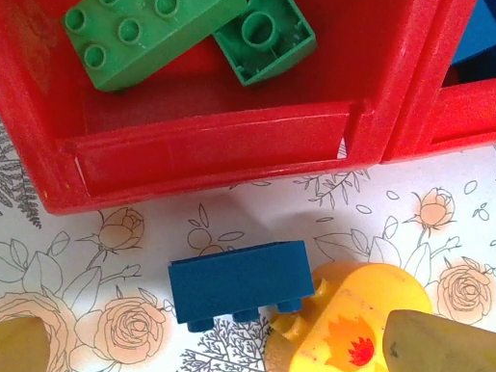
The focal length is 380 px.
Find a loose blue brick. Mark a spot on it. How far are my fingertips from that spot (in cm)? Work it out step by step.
Where the fingertips would meet: pixel (215, 332), depth ~ 9.4 cm
Loose blue brick: pixel (241, 283), depth ~ 12.5 cm
Forward = object depth - fingertip depth = 12.5 - 9.4 = 3.1 cm
Right of the fingertips ~ 0.9 cm
Down from the fingertips ~ -0.5 cm
Total distance = sqrt(forward**2 + right**2 + down**2) = sqrt(3.1**2 + 0.9**2 + (-0.5)**2) = 3.3 cm
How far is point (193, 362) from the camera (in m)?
0.150
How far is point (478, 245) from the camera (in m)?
0.171
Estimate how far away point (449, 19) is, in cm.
10.3
